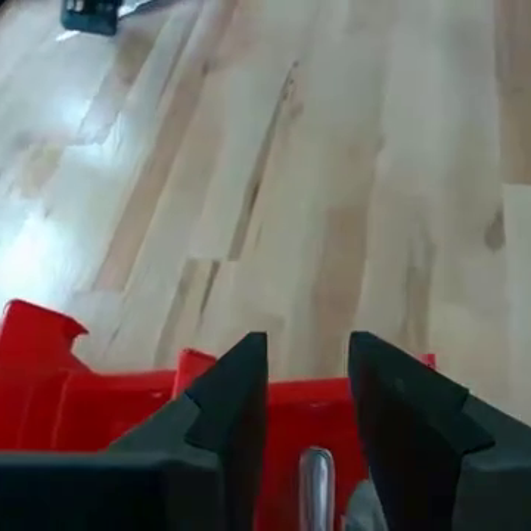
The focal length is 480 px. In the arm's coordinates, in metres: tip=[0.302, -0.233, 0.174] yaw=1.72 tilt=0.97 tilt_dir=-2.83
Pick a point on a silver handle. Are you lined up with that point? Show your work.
Silver handle: pixel (314, 475)
Spot straight below the gripper: (361, 494)
Offset right in the picture: about -0.023 m
Offset up in the picture: about 0.008 m
Picture right, in the arm's axes = (cos(yaw), sin(yaw)) = (cos(1.72), sin(1.72)) = (-0.149, 0.989)
Picture up, in the arm's axes = (-sin(yaw), cos(yaw)) = (-0.989, -0.149)
Move = offset right * picture right + offset up * picture up = -0.023 * (-0.149, 0.989) + 0.008 * (-0.989, -0.149) = (-0.004, -0.024) m
Goal = tip + move = (0.302, -0.233) + (-0.004, -0.024) = (0.298, -0.257) m
Distance to move = sqrt((-0.004)^2 + (-0.024)^2) = 0.024 m
Lined up (within 0.02 m)? 0.024 >= 0.02, so no
